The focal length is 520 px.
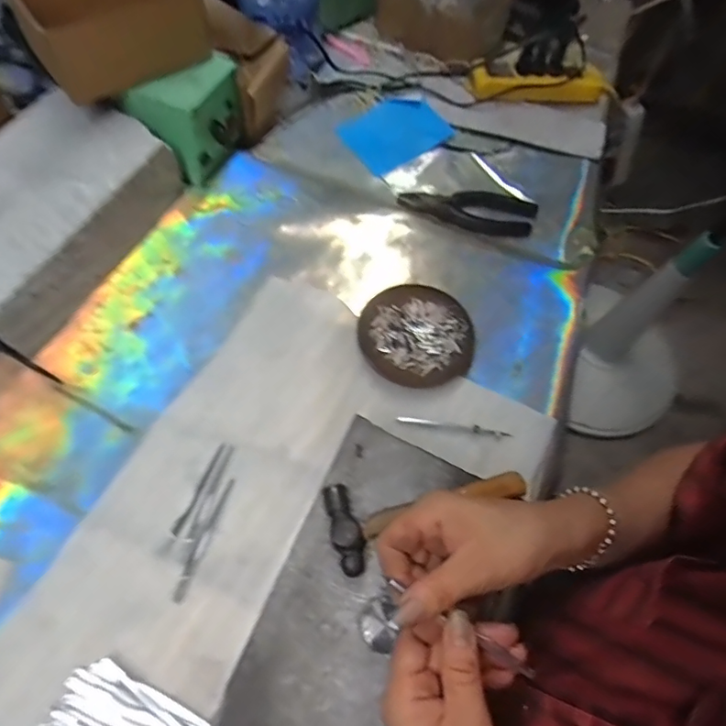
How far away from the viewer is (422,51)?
790mm

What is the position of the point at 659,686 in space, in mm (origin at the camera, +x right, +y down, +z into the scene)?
(147, 160, 258)

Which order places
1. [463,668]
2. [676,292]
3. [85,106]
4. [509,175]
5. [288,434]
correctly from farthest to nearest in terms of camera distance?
[676,292] > [509,175] > [85,106] > [288,434] > [463,668]

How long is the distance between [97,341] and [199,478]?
0.176 m

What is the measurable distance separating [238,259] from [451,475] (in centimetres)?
32.4

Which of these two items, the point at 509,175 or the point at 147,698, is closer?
the point at 147,698

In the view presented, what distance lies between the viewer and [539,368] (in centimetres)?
52.5

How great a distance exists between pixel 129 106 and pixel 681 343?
4.310 feet

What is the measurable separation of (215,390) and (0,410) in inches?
7.71

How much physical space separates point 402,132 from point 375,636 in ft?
1.975

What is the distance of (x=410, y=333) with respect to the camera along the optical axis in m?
0.531

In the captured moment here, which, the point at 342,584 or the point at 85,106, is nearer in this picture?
the point at 342,584

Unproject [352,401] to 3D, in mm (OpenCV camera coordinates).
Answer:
(-10, 37, 499)

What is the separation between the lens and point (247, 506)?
1.488 feet

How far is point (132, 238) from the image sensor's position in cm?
55.5

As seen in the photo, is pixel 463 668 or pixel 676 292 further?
pixel 676 292

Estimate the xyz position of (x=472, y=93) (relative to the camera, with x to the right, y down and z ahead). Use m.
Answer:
(0.152, -0.376, 0.723)

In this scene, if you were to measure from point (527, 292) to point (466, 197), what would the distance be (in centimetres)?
14.5

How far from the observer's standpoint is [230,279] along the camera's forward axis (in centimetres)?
55.5

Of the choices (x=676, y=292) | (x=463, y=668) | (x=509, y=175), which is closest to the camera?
(x=463, y=668)

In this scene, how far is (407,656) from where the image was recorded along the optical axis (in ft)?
0.974

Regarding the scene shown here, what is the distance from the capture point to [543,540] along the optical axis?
312 millimetres

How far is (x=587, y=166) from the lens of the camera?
26.43 inches
